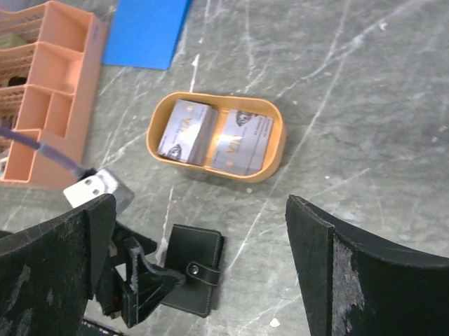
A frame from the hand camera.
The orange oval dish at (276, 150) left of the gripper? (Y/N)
N

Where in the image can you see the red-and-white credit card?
I don't see the red-and-white credit card anywhere in the frame.

